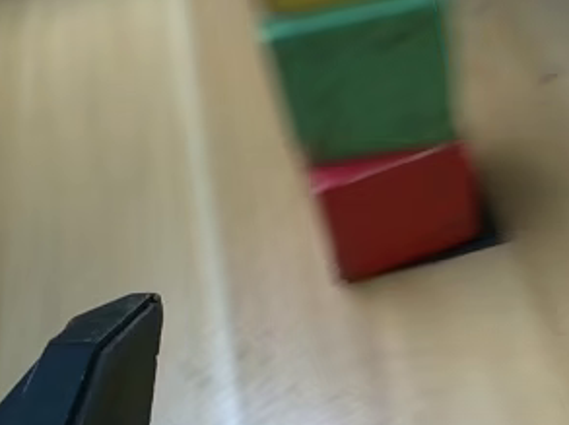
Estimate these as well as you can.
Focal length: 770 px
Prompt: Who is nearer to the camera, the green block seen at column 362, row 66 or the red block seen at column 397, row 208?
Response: green block

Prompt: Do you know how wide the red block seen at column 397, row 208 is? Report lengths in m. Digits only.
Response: 0.038

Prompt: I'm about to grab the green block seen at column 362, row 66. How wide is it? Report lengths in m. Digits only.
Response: 0.035

